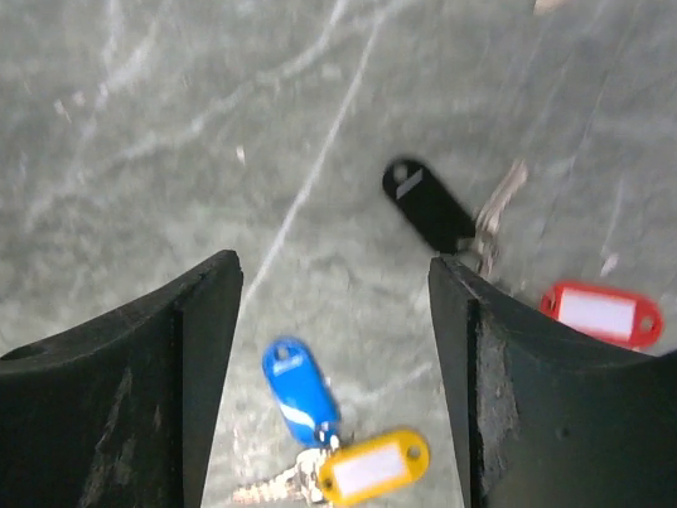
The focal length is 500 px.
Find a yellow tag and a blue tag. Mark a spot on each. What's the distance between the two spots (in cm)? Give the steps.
Yellow tag: at (375, 465), depth ≈ 21.0 cm
Blue tag: at (298, 388), depth ≈ 21.4 cm
Offset in the image plane ≈ 4.6 cm
Depth offset = 21.4 − 21.0 = 0.4 cm
Straight-line distance = √(offset in the image plane² + depth offset²) = √(4.6² + 0.4²) = 4.6 cm
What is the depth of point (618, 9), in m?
0.205
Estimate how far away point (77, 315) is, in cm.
23.2
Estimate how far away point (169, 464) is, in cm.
8.3
